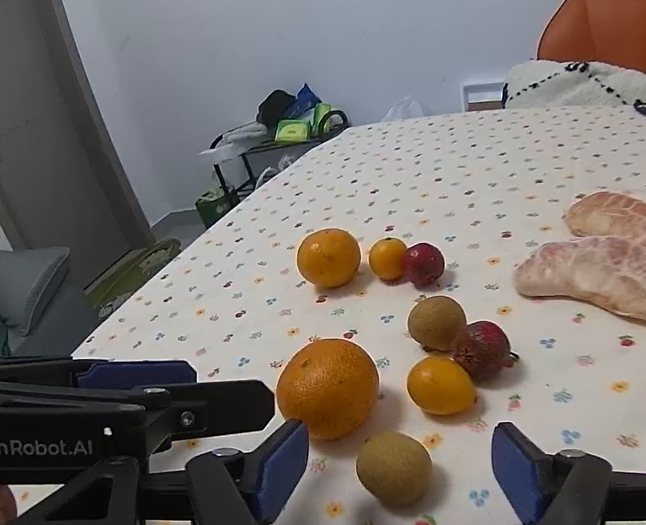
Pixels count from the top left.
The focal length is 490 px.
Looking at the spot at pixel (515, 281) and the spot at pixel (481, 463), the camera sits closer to the spot at pixel (481, 463).
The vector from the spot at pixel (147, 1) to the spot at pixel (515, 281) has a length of 8.4ft.
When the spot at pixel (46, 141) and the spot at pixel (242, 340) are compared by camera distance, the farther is the spot at pixel (46, 141).
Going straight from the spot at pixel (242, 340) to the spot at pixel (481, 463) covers 0.6ft.
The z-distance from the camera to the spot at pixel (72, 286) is 5.1ft.
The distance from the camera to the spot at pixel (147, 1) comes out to 7.1ft.
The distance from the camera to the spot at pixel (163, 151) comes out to 8.8ft.
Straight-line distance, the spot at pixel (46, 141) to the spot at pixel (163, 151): 2.3ft.
